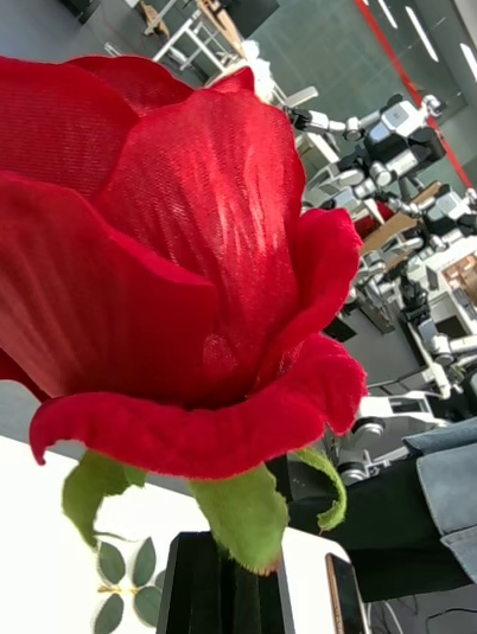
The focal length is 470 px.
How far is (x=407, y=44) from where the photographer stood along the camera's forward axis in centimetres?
545.7

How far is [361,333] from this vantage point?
471.4cm

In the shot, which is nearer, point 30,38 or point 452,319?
point 30,38

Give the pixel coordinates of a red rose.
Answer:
(148, 292)

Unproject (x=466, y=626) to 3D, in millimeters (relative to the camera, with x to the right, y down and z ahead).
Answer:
(1217, 1655, 2489)

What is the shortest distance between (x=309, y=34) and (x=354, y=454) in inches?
201.79

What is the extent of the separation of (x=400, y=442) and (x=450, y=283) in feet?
15.53

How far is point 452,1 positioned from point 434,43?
41.7cm

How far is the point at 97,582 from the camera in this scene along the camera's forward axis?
0.48 meters

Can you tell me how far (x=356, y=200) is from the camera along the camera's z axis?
8.399ft

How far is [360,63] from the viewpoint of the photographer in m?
5.60

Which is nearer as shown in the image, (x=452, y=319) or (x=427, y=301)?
(x=427, y=301)

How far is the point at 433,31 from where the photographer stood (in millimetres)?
5365

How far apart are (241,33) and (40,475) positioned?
421.0 cm

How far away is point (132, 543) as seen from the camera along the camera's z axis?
537 millimetres

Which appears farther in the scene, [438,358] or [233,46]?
[233,46]

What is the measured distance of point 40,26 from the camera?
2908 mm

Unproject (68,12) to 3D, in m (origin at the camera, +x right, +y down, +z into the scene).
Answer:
(-1.267, -2.275, 3.388)
